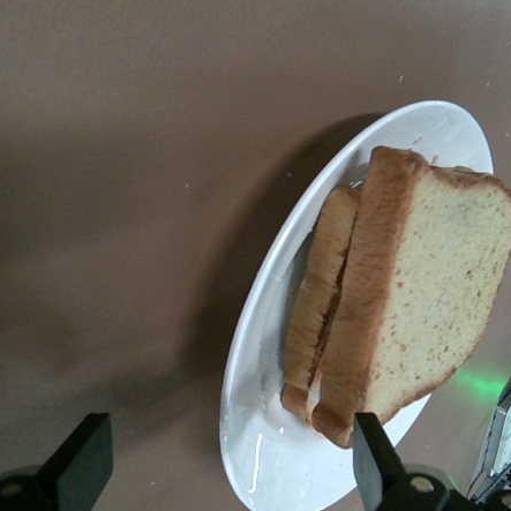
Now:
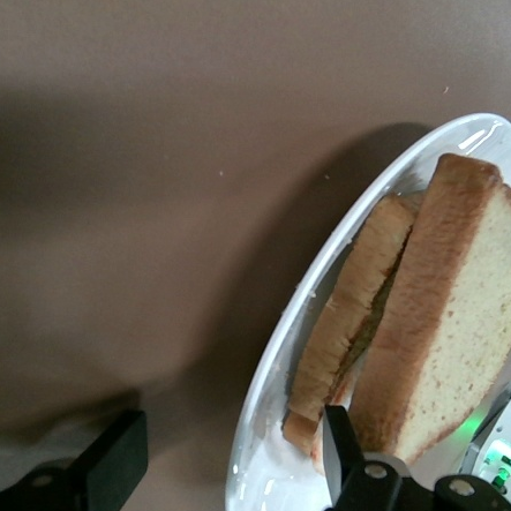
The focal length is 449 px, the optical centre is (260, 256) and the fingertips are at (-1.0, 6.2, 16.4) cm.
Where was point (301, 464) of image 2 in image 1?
[304, 430]
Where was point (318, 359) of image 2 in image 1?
[300, 335]
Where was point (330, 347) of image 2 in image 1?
[308, 324]
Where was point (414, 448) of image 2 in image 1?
[388, 405]
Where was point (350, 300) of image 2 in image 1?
[319, 281]
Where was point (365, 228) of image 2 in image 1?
[321, 218]
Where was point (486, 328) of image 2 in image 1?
[451, 294]
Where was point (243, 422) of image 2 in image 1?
[225, 398]
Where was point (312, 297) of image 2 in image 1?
[282, 281]
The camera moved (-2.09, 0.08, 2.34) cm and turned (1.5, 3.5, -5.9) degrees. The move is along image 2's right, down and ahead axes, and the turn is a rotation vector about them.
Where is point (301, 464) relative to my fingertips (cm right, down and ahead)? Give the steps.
In image 1: (304, 430)
Lens distortion: small
Corrected for the turn = (304, 430) rotated by (-1.5, -3.5, 5.9) degrees = (258, 445)
Disparity in x = 258 - 301 = -43 px
Pixels from centre = 258 - 260 = -2 px
Depth = (focal length * move right - pixels from centre * move ahead) / disparity = (449 * (-2.09) - (-2) * 2.34) / (-43) = (-938.41 - (-4.68)) / (-43) = -933.73 / (-43) = 21.7 cm
Right of the camera = (x - centre x) * depth / focal length = (301 - 260) * 21.7 / 449 = 2.0 cm
Down from the camera = (y - centre y) * depth / focal length = (464 - 256) * 21.7 / 449 = 10.1 cm
Offset = (right, down, depth) - fingertips = (2.0, 10.1, 21.7) - (-1.0, 6.2, 16.4) = (3.0, 3.9, 5.3) cm
Between the fingers? no
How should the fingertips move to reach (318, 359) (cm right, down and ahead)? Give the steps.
In image 1: (300, 335)
Lens distortion: small
Corrected for the turn = (300, 335) rotated by (-1.5, -3.5, 5.9) degrees = (264, 349)
Disparity in x = 264 - 318 = -54 px
Pixels from centre = 264 - 260 = 4 px
Depth = (focal length * move right - pixels from centre * move ahead) / disparity = (449 * (-2.09) - 4 * 2.34) / (-54) = (-938.41 - 9.36) / (-54) = -947.77 / (-54) = 17.6 cm
Right of the camera = (x - centre x) * depth / focal length = (318 - 260) * 17.6 / 449 = 2.3 cm
Down from the camera = (y - centre y) * depth / focal length = (359 - 256) * 17.6 / 449 = 4.0 cm
Offset = (right, down, depth) - fingertips = (2.3, 4.0, 17.6) - (-1.0, 6.2, 16.4) = (3.3, -2.2, 1.2) cm
Between the fingers? no
